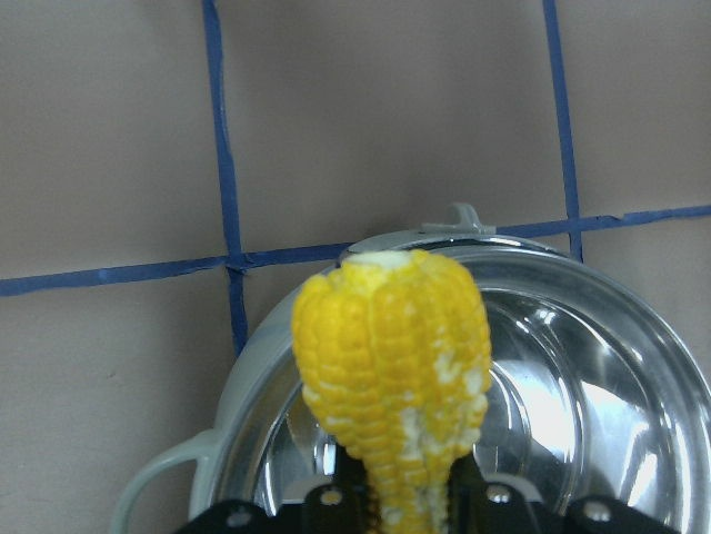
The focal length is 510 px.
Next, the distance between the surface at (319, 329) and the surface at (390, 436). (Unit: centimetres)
3.2
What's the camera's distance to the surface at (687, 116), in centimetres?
37.4
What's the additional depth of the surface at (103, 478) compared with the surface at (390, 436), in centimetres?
17.8
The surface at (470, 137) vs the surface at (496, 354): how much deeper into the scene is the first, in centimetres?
5.7
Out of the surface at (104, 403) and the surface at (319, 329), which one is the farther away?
surface at (104, 403)
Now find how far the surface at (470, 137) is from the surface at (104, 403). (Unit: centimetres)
28.5
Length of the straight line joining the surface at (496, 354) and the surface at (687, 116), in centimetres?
24.4
